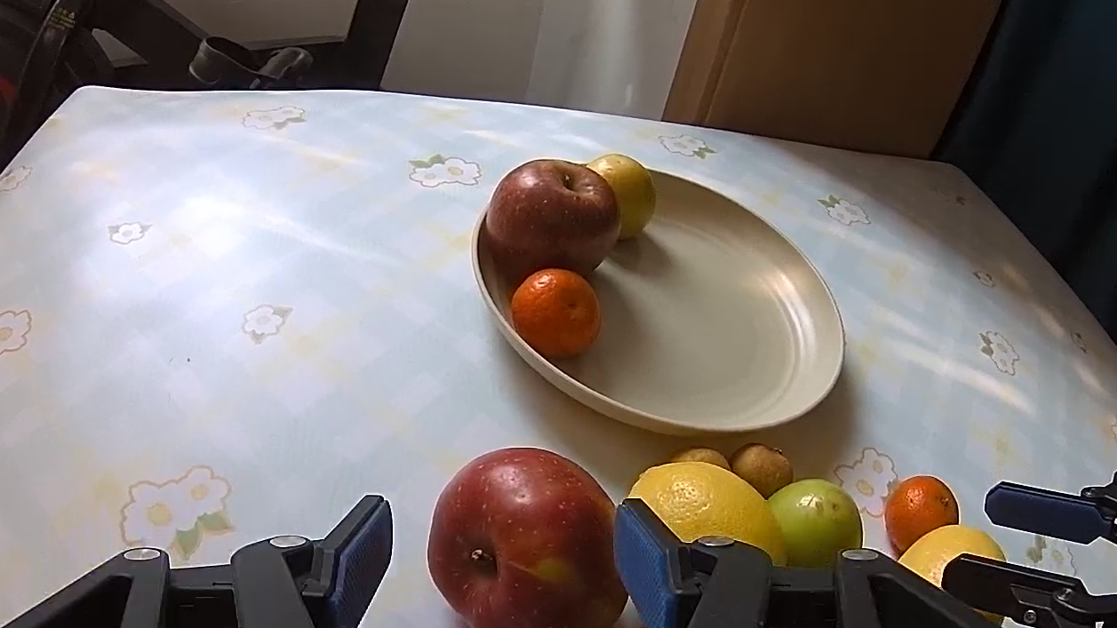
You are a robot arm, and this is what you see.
**If the apple @ <519, 536> were nudged slightly leftward in the image, would it get farther sideways from the large lemon @ <701, 500>?**
yes

**Which way would a fan aimed from the apple @ <519, 536> at the large lemon @ <701, 500> push the air, right or left as seen by the camera?**
right

**Trimming the image upward from its lower edge, which of the apple @ <519, 536> or the small orange @ <554, 308> is the last to be trimmed off?**
the small orange

**Would the small orange @ <554, 308> need a longer hook than the apple @ <519, 536> to pull it in to the camera?**
yes

